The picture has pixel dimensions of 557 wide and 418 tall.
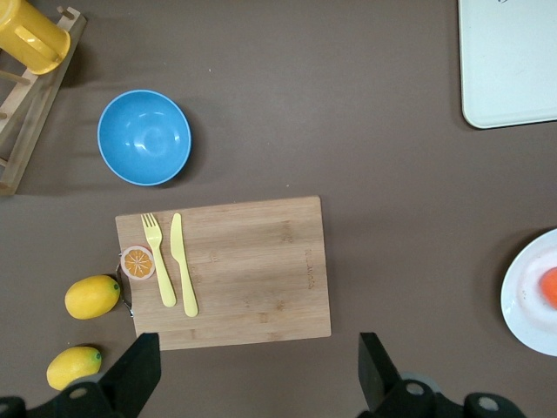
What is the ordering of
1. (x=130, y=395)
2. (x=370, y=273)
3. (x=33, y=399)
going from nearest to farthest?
(x=130, y=395) → (x=370, y=273) → (x=33, y=399)

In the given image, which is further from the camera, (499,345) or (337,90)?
(499,345)

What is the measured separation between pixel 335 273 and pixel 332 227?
0.251 feet

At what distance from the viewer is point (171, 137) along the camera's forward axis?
0.519 meters

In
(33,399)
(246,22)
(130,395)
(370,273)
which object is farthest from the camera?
(33,399)

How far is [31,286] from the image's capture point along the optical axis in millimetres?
572

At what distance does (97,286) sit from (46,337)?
17.1 centimetres

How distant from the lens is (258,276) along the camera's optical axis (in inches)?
21.68

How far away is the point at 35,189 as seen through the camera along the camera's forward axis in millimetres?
548

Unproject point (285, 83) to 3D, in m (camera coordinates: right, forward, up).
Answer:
(0.006, 0.517, 0.199)

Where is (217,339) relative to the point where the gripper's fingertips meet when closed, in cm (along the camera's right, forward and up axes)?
(-9.8, 40.4, -15.1)

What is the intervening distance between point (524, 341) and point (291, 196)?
1.465ft

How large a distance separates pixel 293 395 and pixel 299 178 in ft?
1.250

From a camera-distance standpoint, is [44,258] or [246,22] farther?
[44,258]

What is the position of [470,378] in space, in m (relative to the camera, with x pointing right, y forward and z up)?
(0.330, 0.583, -0.289)

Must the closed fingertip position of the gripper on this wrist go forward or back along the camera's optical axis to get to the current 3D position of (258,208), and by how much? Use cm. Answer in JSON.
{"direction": "forward", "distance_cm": 37.0}

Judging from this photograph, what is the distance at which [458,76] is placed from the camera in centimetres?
51.1

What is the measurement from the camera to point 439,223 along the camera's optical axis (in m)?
0.544

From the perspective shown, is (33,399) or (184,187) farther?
(33,399)

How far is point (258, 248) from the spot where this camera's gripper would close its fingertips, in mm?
381

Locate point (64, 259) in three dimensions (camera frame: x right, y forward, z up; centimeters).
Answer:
(-36.5, 56.4, -7.9)

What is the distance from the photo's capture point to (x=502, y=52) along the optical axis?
0.503 m

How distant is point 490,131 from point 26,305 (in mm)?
820

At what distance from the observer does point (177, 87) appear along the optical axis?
521 mm

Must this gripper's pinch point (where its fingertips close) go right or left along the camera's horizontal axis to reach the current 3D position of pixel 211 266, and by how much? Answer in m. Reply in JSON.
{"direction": "left", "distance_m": 0.102}

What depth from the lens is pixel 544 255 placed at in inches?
21.05

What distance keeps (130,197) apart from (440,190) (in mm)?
501
